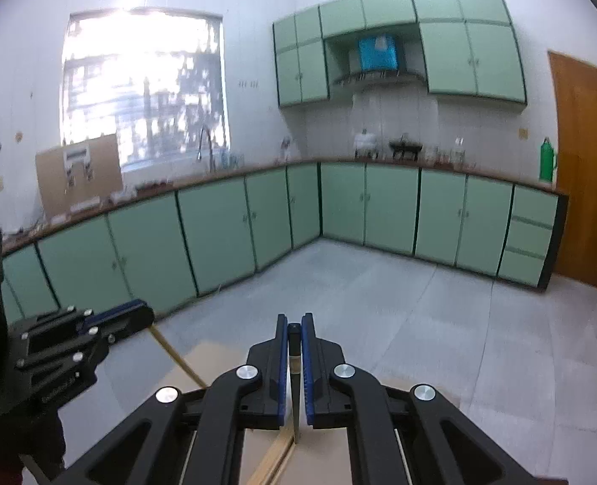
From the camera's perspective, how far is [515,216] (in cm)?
133.6

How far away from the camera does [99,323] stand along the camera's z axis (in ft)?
0.429

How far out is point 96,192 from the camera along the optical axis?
3.763ft

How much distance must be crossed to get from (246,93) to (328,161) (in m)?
1.046

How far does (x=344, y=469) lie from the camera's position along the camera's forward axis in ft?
0.905

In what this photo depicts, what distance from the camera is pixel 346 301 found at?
1.565 metres

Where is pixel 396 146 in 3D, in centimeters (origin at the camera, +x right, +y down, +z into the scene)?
(83.1, -82.2, 199.1)

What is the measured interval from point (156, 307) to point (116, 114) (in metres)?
1.393

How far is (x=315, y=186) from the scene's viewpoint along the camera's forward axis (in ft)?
7.783

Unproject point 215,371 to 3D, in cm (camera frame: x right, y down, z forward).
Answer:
(-17.7, 27.6, 49.0)

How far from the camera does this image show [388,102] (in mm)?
2192

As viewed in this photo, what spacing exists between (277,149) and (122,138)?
159.8cm

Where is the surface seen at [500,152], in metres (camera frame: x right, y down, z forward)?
(1.753, -0.804, 1.648)

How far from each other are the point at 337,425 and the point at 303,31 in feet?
9.460

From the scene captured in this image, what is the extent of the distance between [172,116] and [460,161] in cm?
223.3

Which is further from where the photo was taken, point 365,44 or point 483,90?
point 365,44

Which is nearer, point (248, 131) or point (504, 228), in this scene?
point (504, 228)

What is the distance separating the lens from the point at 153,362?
1.095 m

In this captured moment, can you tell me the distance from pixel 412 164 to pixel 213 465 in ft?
6.769

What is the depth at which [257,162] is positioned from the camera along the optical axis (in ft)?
8.070

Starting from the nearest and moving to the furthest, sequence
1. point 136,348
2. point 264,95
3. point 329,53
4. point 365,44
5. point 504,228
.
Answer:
point 136,348 < point 504,228 < point 365,44 < point 329,53 < point 264,95

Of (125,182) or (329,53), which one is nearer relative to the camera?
(125,182)

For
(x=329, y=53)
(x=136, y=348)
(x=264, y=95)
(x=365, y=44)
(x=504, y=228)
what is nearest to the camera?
(x=136, y=348)
